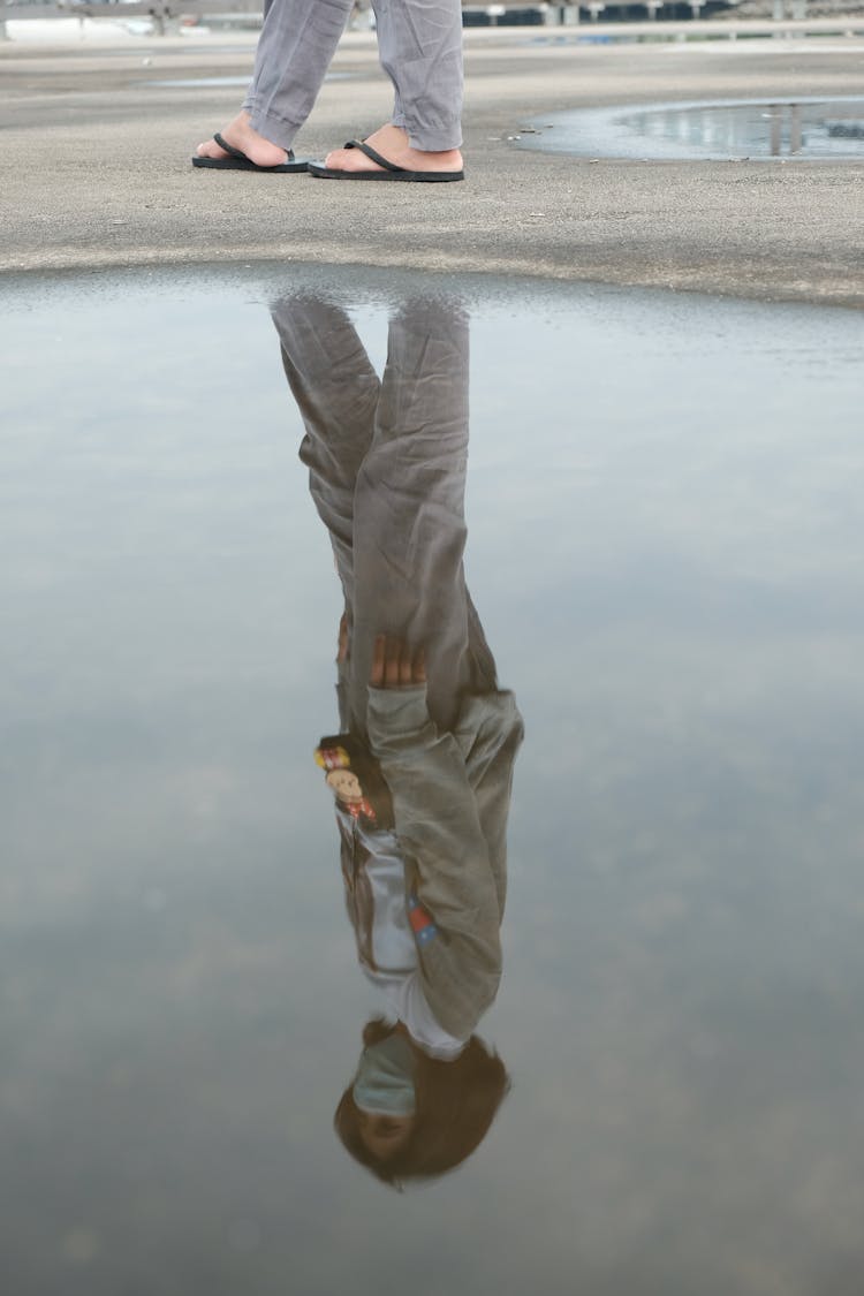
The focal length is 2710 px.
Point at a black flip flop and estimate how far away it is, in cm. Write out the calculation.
Position in the image: (384, 174)
Opposite edges: (309, 164), (464, 176)
Size in pixels = sqrt((464 - 309)^2 + (176 - 164)^2) = 155 px
Real size ≈ 26.0 cm
Distance from the camera = focal length * real size / size in pixels = 2710 * 26.0 / 155 = 454.6 cm
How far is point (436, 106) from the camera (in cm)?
424.6
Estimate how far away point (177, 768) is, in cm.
184.3
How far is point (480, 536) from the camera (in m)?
2.232
